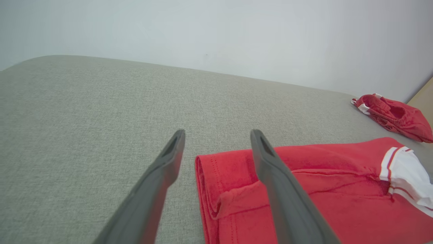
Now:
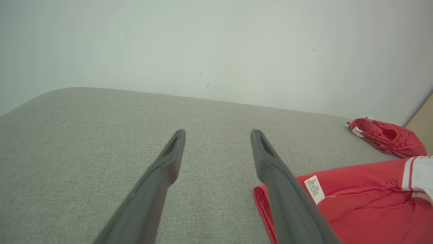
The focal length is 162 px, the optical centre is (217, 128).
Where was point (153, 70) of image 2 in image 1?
[145, 37]
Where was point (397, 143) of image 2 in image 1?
[404, 122]
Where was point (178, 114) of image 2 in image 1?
[175, 86]
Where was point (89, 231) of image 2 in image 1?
[79, 217]
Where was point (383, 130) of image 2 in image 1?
[391, 107]
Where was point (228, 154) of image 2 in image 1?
[233, 129]
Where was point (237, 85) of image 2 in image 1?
[239, 56]
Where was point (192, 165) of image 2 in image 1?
[194, 142]
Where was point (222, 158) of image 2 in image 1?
[227, 133]
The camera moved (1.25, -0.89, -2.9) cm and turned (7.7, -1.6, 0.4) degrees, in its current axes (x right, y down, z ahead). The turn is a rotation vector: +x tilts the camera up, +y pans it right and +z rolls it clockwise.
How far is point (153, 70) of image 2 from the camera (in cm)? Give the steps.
Match in image 1: (145, 37)
Lens distortion: small
Corrected for the turn = (145, 37) rotated by (-7.7, 1.6, -0.4) degrees = (154, 65)
Parallax in y = 65 - 70 = -5 px, too small to triangulate
Depth ≈ 51.9 cm
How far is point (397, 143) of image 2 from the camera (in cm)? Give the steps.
Match in image 1: (404, 122)
Lens distortion: too large to triangulate
Depth ≈ 38.2 cm
